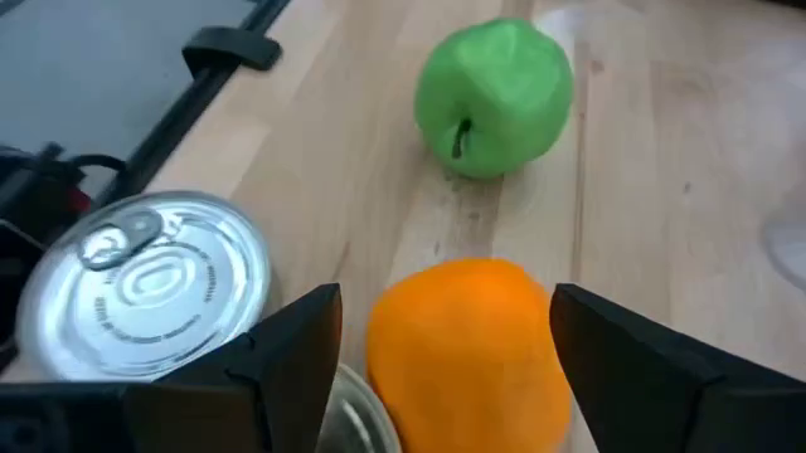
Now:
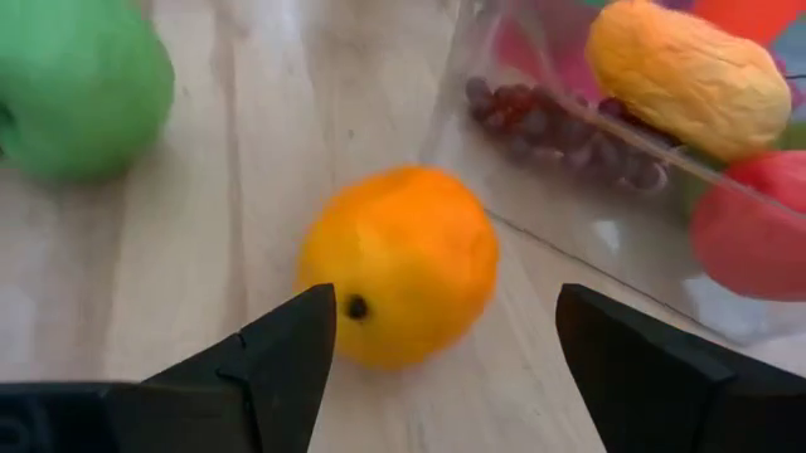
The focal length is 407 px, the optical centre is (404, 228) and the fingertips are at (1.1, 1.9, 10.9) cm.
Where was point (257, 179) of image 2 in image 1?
[597, 211]
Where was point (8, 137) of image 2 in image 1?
[463, 141]
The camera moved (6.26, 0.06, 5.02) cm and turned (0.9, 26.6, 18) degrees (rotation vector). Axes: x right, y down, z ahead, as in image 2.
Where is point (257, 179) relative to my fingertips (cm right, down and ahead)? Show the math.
Same point in image 1: (597, 211)
Lens distortion: small
Corrected for the turn = (597, 211) rotated by (-0.9, -26.6, -18) degrees = (386, 194)
Shift in x = 386 − 257 = 129 px
Pixels from centre = 386 − 404 = -18 px
Depth = (focal length × move right − pixels from centre × move ahead) ÷ shift = (407 × 6.26 − (-18) × 5.02) ÷ 129 = (2547.82 − (-90.36)) ÷ 129 = 2638.18 ÷ 129 = 20.5 cm
Right of the camera = (x − centre x) × depth ÷ focal length = (257 − 404) × 20.5 ÷ 407 = -7.4 cm
Down from the camera = (y − centre y) × depth ÷ focal length = (179 − 228) × 20.5 ÷ 407 = -2.5 cm
Offset = (right, down, depth) − fingertips = (-7.4, -2.5, 20.5) − (1.1, 1.9, 10.9) = (-8.5, -4.4, 9.6) cm
Between the fingers? no
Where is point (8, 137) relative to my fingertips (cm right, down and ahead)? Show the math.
Same point in image 1: (463, 141)
Lens distortion: small
Corrected for the turn = (463, 141) rotated by (-0.9, -26.6, -18) degrees = (241, 159)
Shift in x = 241 − 8 = 233 px
Pixels from centre = 241 − 404 = -163 px
Depth = (focal length × move right − pixels from centre × move ahead) ÷ shift = (407 × 6.26 − (-163) × 5.02) ÷ 233 = (2547.82 − (-818.26)) ÷ 233 = 3366.08 ÷ 233 = 14.4 cm
Right of the camera ≈ -14.2 cm
Down from the camera ≈ -3.3 cm
Offset = (right, down, depth) − fingertips = (-14.2, -3.3, 14.4) − (1.1, 1.9, 10.9) = (-15.3, -5.2, 3.5) cm
Between the fingers? no
